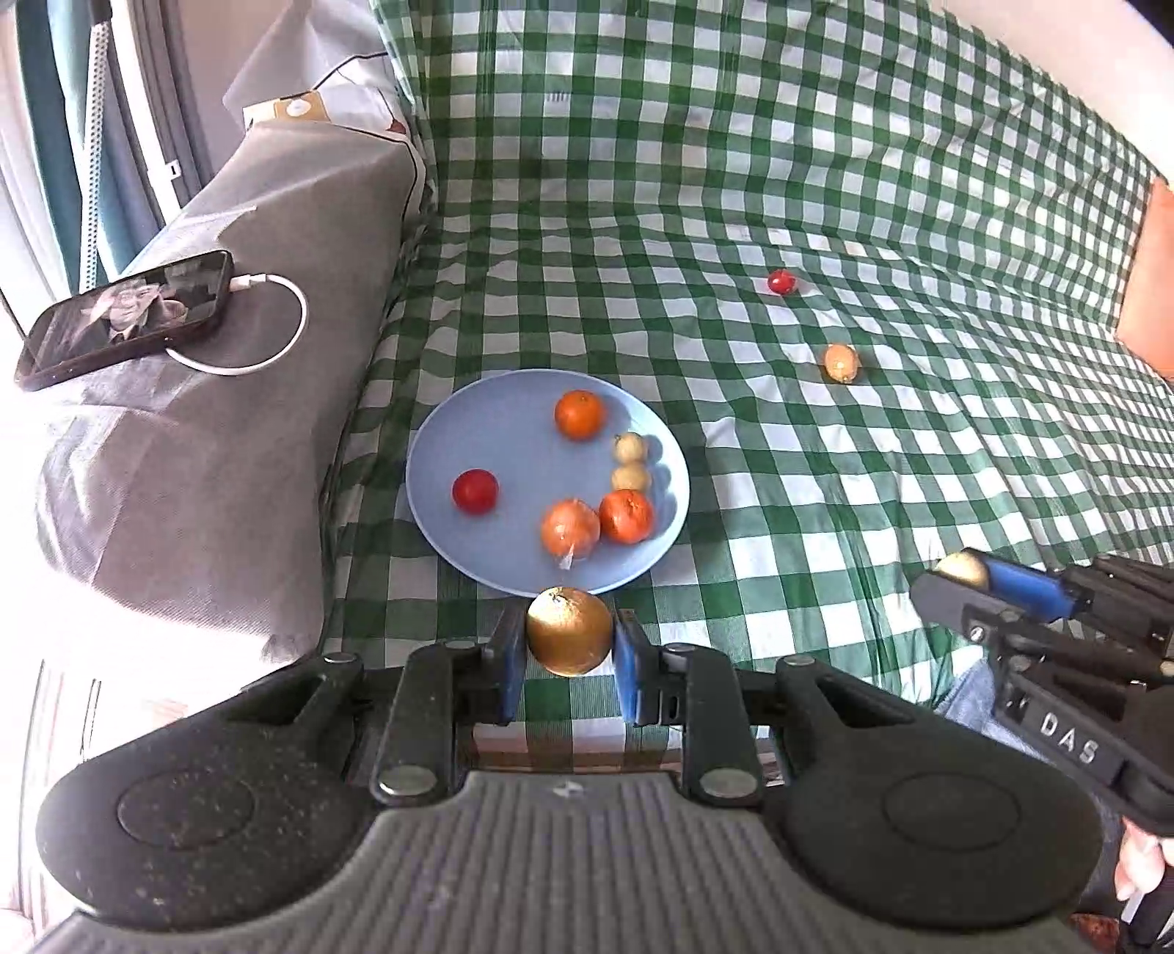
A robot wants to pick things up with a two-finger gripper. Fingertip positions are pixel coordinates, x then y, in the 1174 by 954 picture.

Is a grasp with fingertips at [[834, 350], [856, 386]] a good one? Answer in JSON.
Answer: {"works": true}

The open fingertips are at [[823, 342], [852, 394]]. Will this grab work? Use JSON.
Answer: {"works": true}

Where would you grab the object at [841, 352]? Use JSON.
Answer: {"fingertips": [[824, 342], [858, 394]]}

